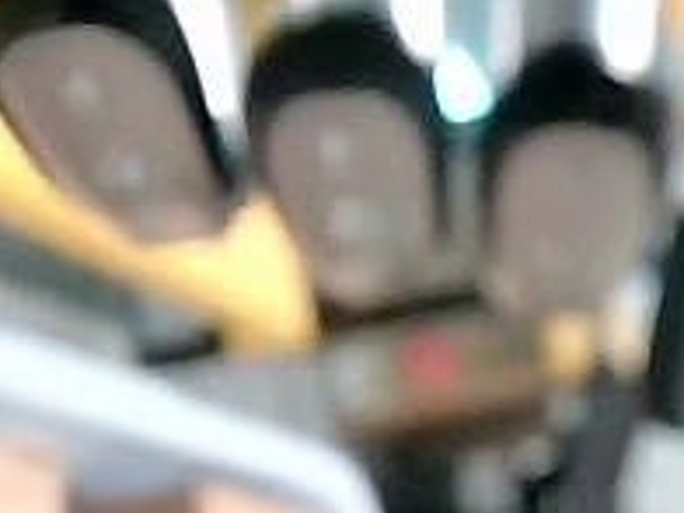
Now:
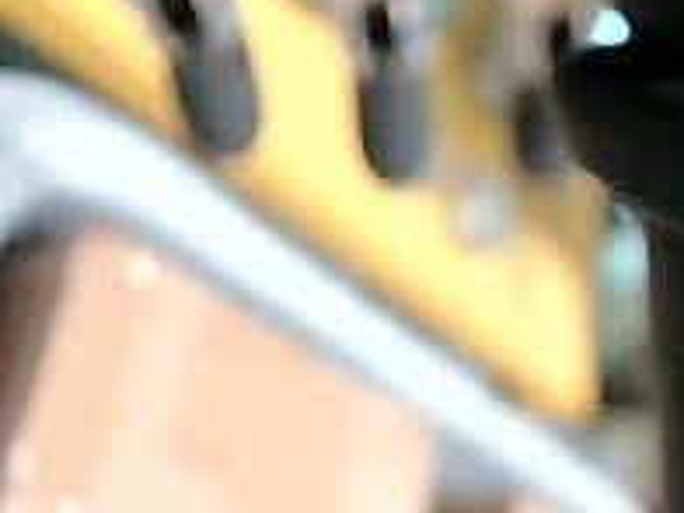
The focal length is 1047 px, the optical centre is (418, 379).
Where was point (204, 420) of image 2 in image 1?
out of view
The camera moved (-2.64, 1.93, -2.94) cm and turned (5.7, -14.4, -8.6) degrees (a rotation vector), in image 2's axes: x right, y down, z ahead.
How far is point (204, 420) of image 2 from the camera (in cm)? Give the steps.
Same point in image 1: out of view, so can't triangulate
Estimated depth ≈ 20.3 cm
